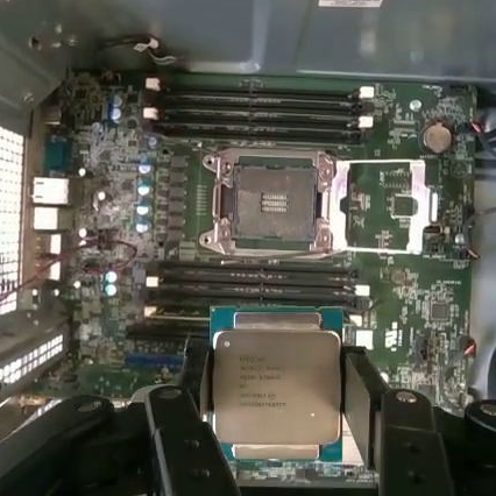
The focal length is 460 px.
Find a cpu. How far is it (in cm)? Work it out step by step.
Location: (277, 392)
Edges: (271, 457), (272, 306)
Span in pixels = sqrt((272 - 271)^2 + (457 - 306)^2) = 151 px
Actual span: about 5.1 cm
Distance = focal length * actual span / span in pixels = 460 * 5.1 / 151 = 15.5 cm
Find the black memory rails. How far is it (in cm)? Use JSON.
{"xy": [257, 280], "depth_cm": 32.5}
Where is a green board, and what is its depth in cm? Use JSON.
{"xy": [426, 299], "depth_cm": 32.9}
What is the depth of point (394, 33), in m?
0.255
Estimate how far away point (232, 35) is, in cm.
26.7
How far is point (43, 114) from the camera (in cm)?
30.5
